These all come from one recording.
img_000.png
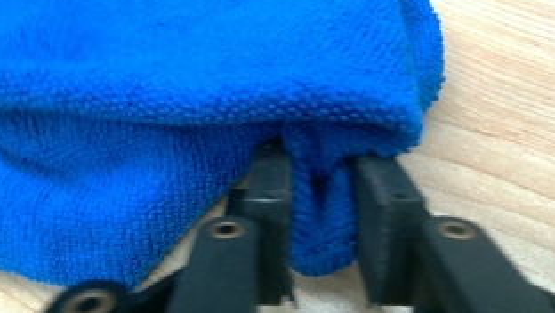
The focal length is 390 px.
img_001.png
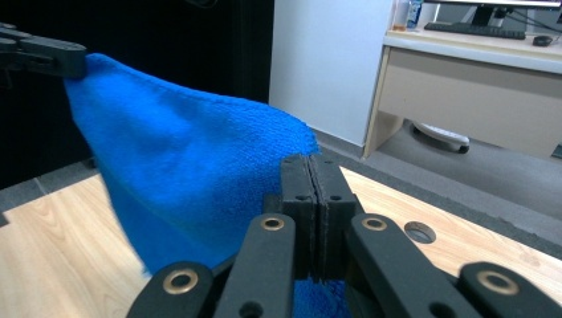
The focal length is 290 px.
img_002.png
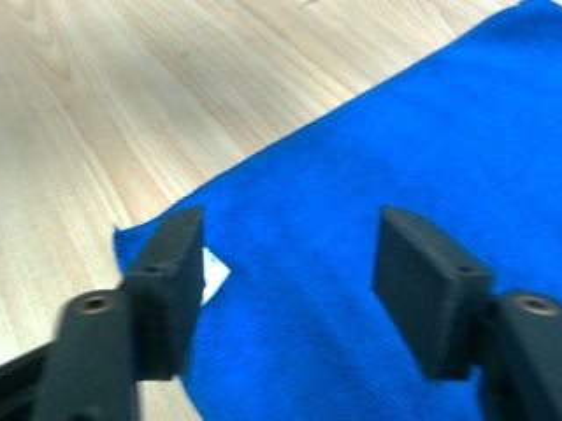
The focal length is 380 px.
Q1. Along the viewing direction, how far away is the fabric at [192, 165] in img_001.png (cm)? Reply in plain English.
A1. The distance from the camera to the fabric at [192, 165] in img_001.png is 16.5cm.

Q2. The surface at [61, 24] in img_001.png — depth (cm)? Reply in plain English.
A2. The range from the camera to the surface at [61, 24] in img_001.png is 127.6cm.

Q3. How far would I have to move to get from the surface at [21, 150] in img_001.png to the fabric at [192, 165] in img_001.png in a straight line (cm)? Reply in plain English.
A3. From the surface at [21, 150] in img_001.png to the fabric at [192, 165] in img_001.png it is 181.1cm.

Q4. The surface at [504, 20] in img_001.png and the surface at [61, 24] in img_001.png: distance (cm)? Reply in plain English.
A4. The direct distance between the surface at [504, 20] in img_001.png and the surface at [61, 24] in img_001.png works out to 227.6cm.

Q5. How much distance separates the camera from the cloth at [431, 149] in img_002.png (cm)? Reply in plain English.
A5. Relative to the camera, the cloth at [431, 149] in img_002.png sits at a depth of 20.0cm.

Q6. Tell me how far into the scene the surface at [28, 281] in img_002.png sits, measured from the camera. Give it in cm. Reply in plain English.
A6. Measured from the camera, the surface at [28, 281] in img_002.png is 16.4cm away.

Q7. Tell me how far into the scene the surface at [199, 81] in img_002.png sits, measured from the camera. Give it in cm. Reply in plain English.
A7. The range from the camera to the surface at [199, 81] in img_002.png is 23.2cm.

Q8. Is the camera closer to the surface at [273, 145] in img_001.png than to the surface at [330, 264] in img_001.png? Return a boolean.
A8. false

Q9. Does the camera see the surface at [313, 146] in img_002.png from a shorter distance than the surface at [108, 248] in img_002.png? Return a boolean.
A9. false

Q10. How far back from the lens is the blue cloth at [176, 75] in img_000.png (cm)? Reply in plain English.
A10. The camera is separated from the blue cloth at [176, 75] in img_000.png by 8.9cm.

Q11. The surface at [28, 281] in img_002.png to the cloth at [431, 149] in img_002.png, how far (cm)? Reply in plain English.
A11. The distance of the surface at [28, 281] in img_002.png from the cloth at [431, 149] in img_002.png is about 20.3cm.

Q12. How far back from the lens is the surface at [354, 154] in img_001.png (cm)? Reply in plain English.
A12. Relative to the camera, the surface at [354, 154] in img_001.png sits at a depth of 178.8cm.

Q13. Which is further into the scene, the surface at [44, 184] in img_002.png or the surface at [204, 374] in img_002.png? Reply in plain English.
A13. Looking at the surface at [44, 184] in img_002.png and the surface at [204, 374] in img_002.png, the one further back is the surface at [44, 184] in img_002.png.

